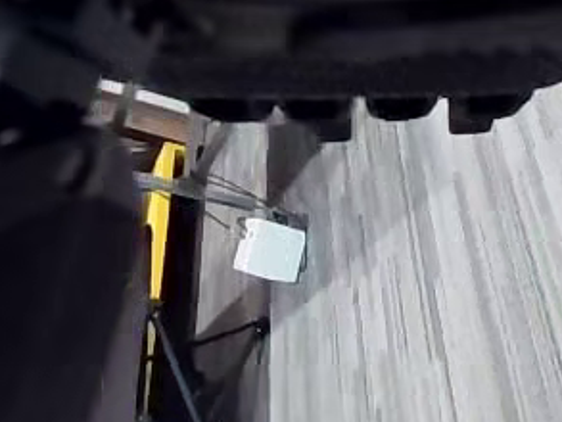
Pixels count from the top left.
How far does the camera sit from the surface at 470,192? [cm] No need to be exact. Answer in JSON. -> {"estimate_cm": 105}
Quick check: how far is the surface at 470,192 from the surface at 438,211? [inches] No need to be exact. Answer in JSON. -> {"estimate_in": 4}
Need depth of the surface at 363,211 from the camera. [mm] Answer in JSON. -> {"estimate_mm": 1378}
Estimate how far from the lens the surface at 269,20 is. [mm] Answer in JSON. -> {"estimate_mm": 56}
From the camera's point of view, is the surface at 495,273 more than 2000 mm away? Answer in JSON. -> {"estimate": false}
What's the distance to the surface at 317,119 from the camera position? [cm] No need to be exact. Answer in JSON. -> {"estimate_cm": 10}
